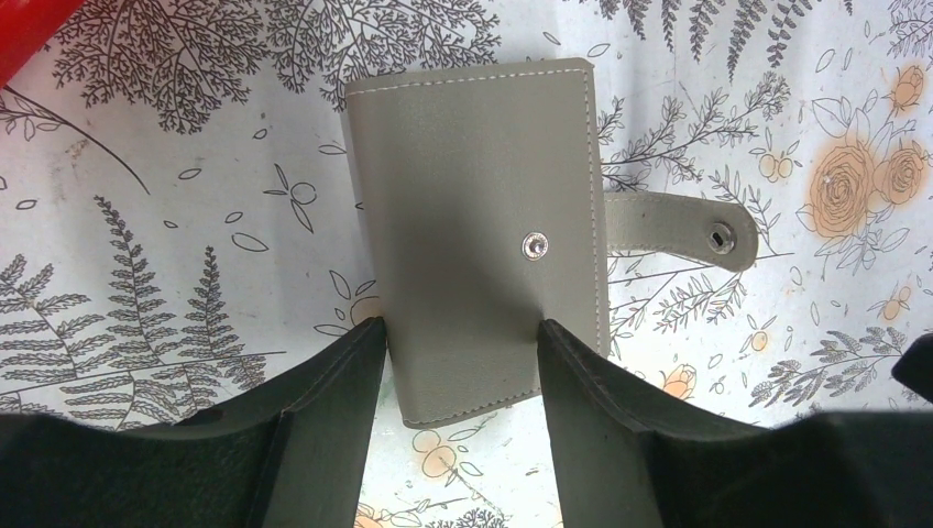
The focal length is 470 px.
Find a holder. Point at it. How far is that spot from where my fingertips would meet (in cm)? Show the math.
Where the fingertips would meet: at (461, 328), depth ≈ 14.9 cm
Holder: at (473, 220), depth ≈ 13.6 cm
Ahead = object depth - fingertip depth = 13.6 - 14.9 = -1.3 cm
Right of the fingertips ≈ 0.4 cm
Down from the fingertips ≈ -3.3 cm
Total distance = √(ahead² + right² + down²) = √((-1.3)² + 0.4² + (-3.3)²) = 3.6 cm
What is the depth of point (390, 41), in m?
0.137
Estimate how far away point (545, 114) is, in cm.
13.6
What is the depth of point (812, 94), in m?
0.194
